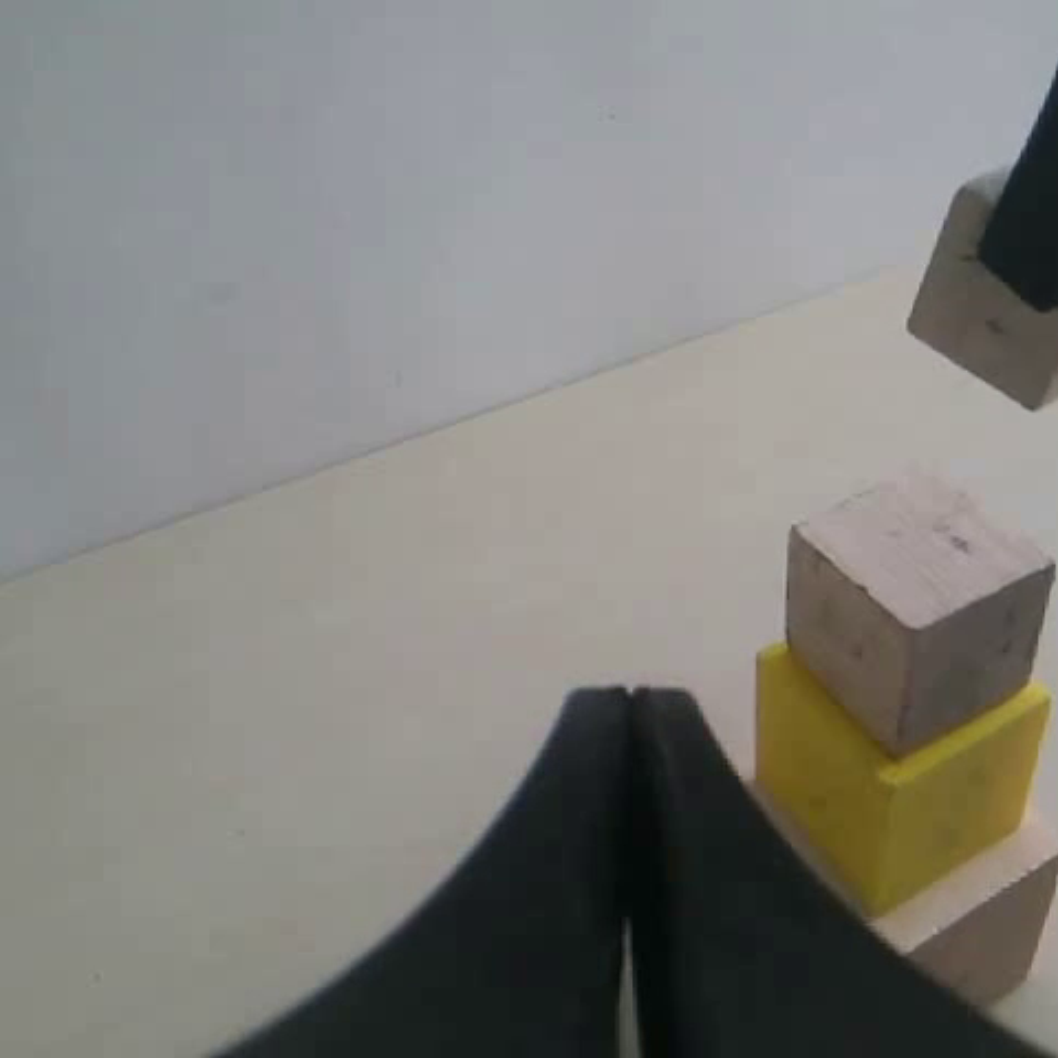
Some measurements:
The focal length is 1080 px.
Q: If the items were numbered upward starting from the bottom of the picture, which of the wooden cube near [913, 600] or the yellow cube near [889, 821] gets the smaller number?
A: The yellow cube.
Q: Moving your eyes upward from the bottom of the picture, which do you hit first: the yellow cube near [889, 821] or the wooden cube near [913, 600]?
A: The yellow cube.
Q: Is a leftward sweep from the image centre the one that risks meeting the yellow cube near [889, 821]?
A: No.
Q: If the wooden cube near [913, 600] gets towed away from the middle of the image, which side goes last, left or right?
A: Left.
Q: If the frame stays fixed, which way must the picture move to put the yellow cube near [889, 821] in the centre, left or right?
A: Left.
